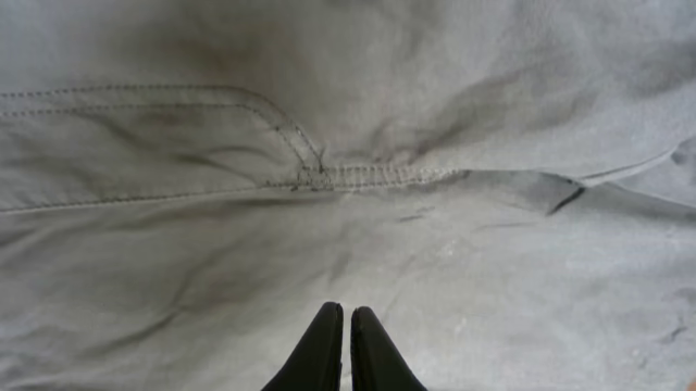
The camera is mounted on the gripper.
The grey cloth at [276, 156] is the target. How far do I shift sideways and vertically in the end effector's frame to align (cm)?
3.1 centimeters left, then 2.0 centimeters up
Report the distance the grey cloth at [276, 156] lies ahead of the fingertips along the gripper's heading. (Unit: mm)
~74 millimeters
